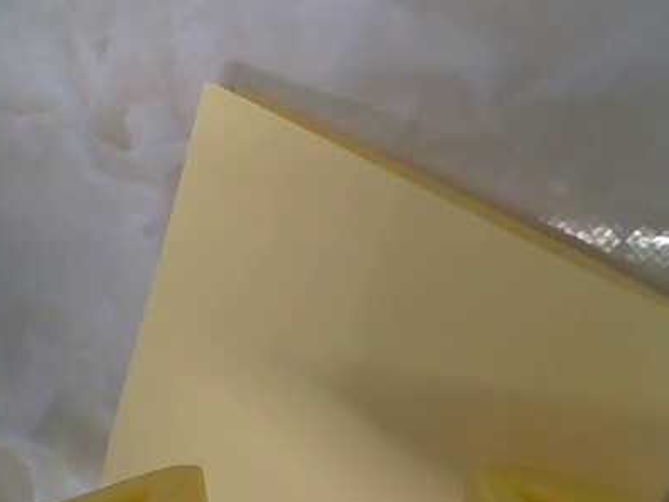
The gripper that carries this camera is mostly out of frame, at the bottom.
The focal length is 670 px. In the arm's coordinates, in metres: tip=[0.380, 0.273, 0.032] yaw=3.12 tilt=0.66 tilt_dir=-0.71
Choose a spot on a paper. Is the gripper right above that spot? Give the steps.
Paper: pixel (356, 337)
Spot straight below the gripper: (406, 448)
Error right in the image: about -0.008 m
Error up in the image: about 0.018 m
Image right, in the arm's axes = (cos(yaw), sin(yaw)) = (cos(3.12), sin(3.12)) = (-1.000, 0.022)
Image up, in the arm's axes = (-sin(yaw), cos(yaw)) = (-0.022, -1.000)
Move = error right * image right + error up * image up = -0.008 * (-1.000, 0.022) + 0.018 * (-0.022, -1.000) = (0.008, -0.018) m
Goal = tip + move = (0.380, 0.273) + (0.008, -0.018) = (0.388, 0.255) m
Length of the move = sqrt(0.008^2 + (-0.018)^2) = 0.01970 m
Lined up (within 0.02 m)? 0.01970 < 0.02, so yes
